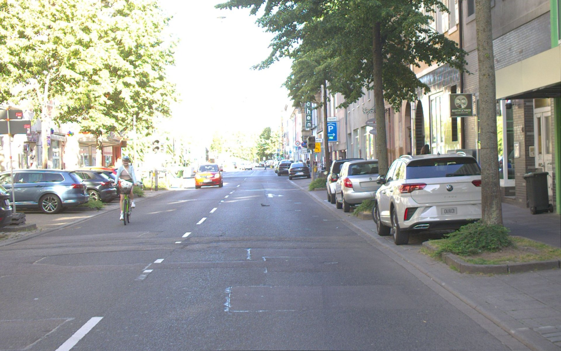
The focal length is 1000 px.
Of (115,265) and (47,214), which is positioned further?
(47,214)

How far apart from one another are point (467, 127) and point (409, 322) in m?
24.9

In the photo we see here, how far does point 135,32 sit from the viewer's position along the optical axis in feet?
146

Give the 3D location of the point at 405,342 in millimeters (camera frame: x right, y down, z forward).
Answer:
(1054, 1399, 8290)

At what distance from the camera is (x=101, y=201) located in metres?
35.0

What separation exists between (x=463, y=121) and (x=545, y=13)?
10.8 m

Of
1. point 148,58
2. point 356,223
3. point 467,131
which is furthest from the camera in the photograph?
point 148,58

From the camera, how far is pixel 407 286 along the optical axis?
11.8m

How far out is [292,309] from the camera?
10.2 m

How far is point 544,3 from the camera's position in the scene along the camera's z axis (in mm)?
23381

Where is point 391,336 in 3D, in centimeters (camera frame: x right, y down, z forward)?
(97, 140, 856)

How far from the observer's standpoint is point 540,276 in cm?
1163

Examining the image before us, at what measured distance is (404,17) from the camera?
24367mm

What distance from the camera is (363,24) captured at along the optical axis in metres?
24.2

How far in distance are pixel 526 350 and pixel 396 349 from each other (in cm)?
104

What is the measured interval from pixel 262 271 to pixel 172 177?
159 ft

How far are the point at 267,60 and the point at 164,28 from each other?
2213 cm

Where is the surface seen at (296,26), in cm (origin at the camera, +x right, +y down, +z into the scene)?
(49, -402, 2795)

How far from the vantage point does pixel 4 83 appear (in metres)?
26.3

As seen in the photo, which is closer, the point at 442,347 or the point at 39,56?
the point at 442,347

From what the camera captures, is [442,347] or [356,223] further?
[356,223]

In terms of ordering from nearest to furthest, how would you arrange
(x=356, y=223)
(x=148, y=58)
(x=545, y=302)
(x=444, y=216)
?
(x=545, y=302) < (x=444, y=216) < (x=356, y=223) < (x=148, y=58)

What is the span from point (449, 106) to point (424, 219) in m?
20.0
